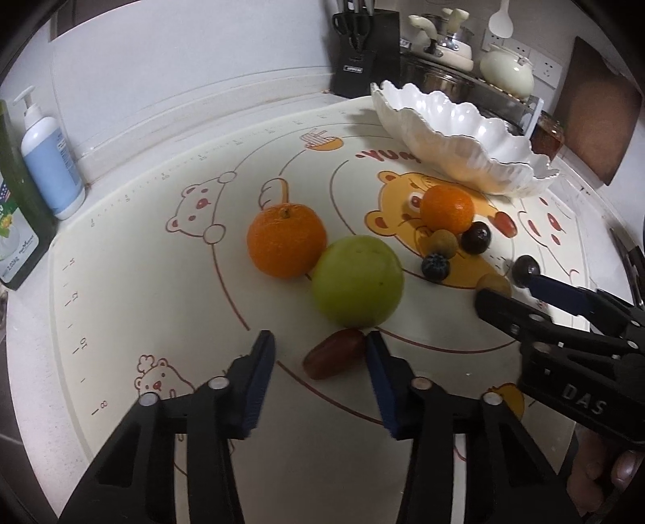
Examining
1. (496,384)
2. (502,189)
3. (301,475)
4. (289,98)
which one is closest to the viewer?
(301,475)

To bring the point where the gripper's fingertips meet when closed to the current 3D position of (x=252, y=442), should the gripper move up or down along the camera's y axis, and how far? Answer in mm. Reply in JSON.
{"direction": "down", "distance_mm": 48}

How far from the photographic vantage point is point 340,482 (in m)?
0.088

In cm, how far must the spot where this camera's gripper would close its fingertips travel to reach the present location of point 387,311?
3.9

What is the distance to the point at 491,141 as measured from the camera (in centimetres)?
31.2

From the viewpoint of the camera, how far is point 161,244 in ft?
0.540

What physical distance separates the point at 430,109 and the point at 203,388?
47.5 cm

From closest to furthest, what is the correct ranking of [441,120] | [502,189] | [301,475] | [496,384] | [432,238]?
[301,475] → [496,384] → [432,238] → [502,189] → [441,120]

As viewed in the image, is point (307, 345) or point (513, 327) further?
point (307, 345)

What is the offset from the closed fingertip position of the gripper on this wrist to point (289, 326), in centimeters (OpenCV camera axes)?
(-1.7, -0.5, 0.6)

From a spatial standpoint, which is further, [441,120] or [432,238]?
[441,120]

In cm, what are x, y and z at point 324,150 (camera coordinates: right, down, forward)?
(0.5, -14.0, 25.8)

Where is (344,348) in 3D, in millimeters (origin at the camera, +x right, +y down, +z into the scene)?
(12, 36, 115)

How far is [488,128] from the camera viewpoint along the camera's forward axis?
310 millimetres

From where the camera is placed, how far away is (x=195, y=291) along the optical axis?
0.144 metres

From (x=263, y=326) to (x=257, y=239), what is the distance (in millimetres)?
48

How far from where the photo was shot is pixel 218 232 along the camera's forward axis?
0.573 feet

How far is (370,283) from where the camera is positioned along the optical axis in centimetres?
10.9

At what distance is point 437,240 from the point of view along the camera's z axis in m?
0.163

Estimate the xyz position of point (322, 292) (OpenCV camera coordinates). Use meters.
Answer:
(0.001, 0.008, 0.116)

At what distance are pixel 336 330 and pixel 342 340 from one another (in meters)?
0.020

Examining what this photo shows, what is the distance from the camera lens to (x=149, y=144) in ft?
0.868

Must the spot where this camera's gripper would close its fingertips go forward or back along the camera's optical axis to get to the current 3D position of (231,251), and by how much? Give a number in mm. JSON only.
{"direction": "forward", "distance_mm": 34}

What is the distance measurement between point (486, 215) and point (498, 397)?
223mm

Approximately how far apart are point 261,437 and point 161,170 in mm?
285

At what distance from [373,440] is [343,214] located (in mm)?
160
